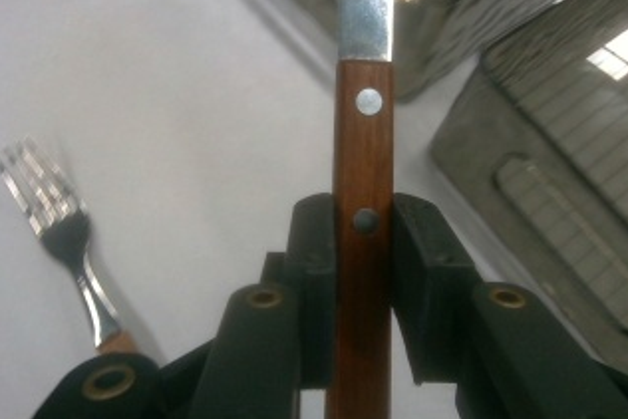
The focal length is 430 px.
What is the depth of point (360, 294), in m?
0.087
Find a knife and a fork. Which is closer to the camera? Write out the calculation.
Knife: pixel (362, 163), depth ≈ 8.4 cm
Fork: pixel (52, 207), depth ≈ 21.0 cm
Depths: 8.4 < 21.0
Closer to the camera: knife
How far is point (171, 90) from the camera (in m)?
0.234
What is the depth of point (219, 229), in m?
0.210
